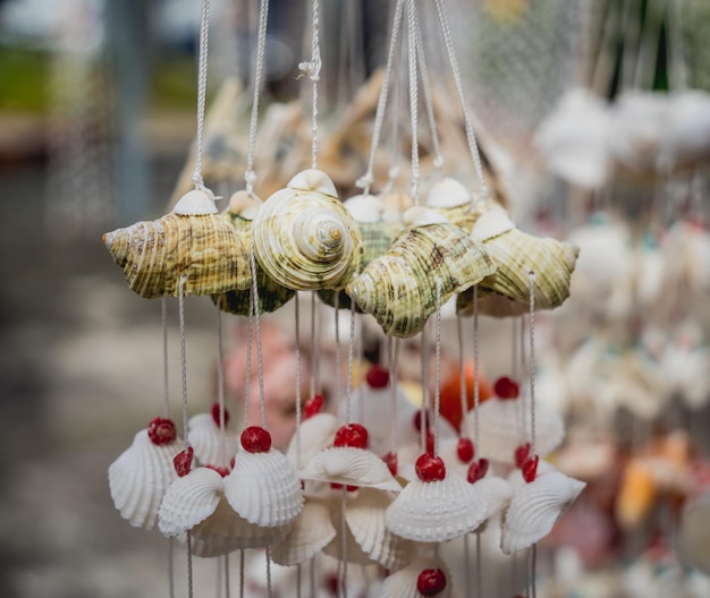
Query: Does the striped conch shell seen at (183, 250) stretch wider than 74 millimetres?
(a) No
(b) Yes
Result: (a) No
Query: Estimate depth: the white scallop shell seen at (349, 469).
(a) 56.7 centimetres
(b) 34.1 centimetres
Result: (a) 56.7 centimetres
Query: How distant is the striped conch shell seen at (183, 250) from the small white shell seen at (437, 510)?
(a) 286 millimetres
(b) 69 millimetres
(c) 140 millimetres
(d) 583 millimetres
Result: (c) 140 millimetres
